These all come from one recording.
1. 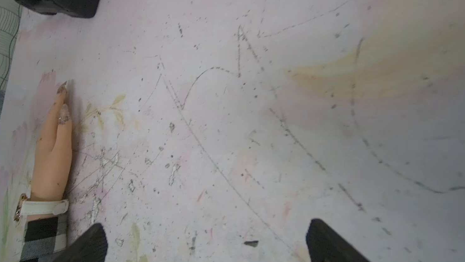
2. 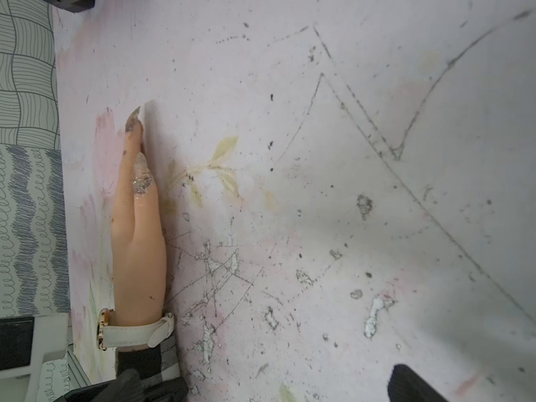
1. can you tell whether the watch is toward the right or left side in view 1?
Left.
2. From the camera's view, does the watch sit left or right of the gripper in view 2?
Left.
